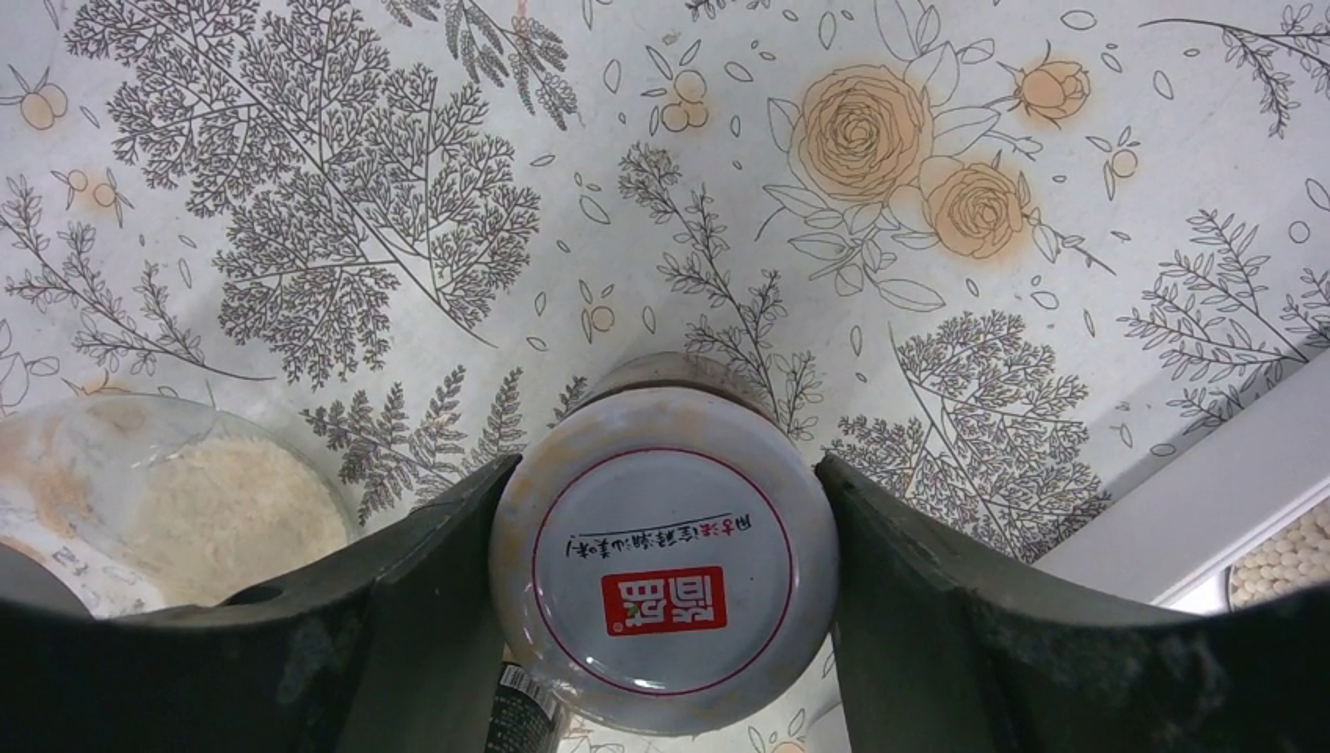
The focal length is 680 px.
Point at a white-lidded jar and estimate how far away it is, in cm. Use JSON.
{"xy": [662, 540], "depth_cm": 11.4}
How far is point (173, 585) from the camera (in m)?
0.221
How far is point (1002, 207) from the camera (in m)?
0.197
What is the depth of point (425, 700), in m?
0.088
